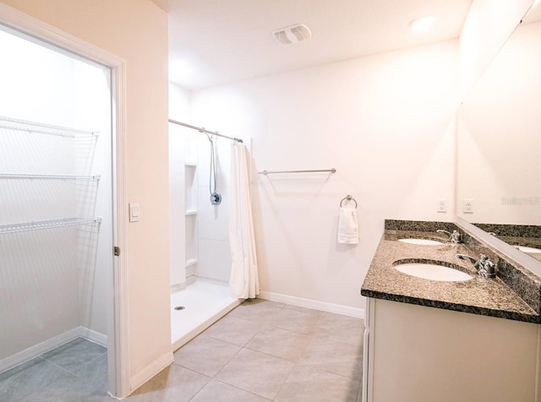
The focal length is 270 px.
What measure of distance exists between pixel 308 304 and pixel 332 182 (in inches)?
51.9

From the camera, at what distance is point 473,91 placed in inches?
71.2

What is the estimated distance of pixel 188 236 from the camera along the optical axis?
3553 mm

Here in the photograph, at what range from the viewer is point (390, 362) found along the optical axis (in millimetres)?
1088

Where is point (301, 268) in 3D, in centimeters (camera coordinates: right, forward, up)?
(33, 295, -73)

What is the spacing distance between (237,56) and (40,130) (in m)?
1.74

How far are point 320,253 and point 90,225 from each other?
2.12 m

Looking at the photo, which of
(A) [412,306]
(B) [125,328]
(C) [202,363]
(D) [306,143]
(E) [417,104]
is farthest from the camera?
(D) [306,143]

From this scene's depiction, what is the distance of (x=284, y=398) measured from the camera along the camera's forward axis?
1.65 metres

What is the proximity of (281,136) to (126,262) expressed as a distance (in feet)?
6.51

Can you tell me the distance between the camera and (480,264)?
1337mm

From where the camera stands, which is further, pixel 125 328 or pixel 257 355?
pixel 257 355

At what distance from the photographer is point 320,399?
1641mm

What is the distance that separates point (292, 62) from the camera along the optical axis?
2.73 m

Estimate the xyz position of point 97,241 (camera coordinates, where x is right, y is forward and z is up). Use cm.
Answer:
(-142, 224, -33)

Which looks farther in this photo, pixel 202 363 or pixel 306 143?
pixel 306 143

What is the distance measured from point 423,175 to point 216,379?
7.54ft

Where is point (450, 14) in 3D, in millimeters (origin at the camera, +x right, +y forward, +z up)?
(1290, 1952, 1332)

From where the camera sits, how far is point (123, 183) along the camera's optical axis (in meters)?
1.61

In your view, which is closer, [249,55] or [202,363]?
[202,363]

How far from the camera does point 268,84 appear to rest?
303cm

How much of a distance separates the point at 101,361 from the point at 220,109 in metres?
2.73

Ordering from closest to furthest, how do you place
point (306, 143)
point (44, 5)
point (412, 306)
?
point (412, 306), point (44, 5), point (306, 143)
